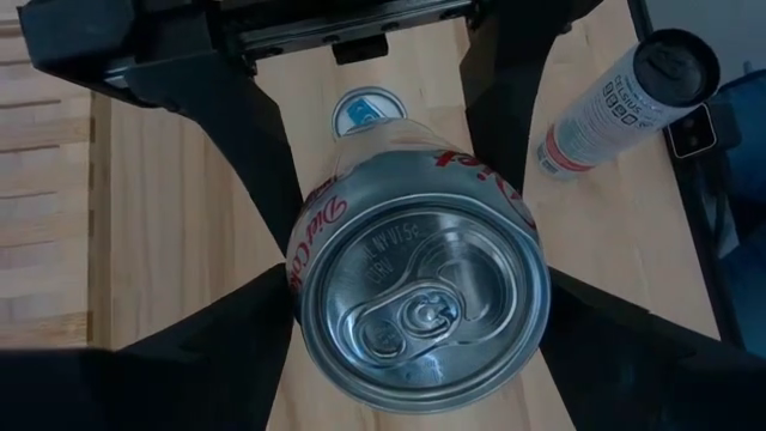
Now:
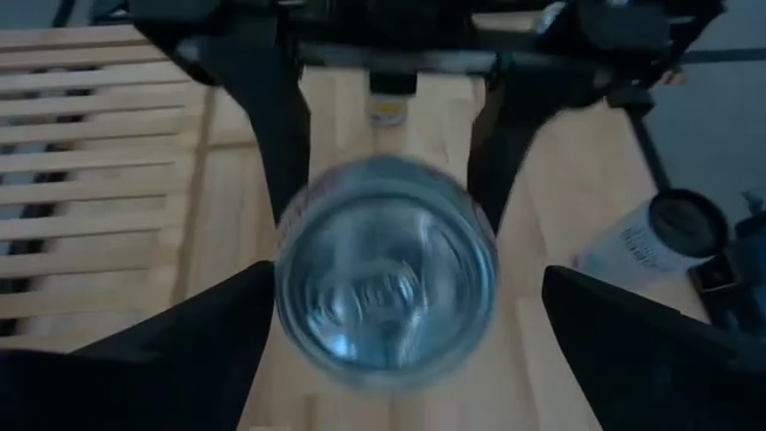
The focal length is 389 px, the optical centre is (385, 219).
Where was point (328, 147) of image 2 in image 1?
hidden
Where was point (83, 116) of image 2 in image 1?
out of view
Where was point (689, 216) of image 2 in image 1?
[678, 61]
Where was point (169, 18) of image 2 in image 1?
moved
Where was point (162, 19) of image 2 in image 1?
moved
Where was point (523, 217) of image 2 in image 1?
hidden
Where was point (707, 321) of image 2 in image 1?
[677, 188]
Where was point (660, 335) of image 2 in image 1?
on the gripper
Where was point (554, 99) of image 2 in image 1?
moved
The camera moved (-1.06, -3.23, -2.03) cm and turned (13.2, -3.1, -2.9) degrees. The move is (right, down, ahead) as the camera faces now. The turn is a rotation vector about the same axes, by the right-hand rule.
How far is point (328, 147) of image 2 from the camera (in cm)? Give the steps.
In image 1: hidden, so can't triangulate
Estimated depth ~ 47.9 cm
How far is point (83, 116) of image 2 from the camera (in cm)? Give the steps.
In image 1: out of view, so can't triangulate
Estimated depth ~ 48.7 cm
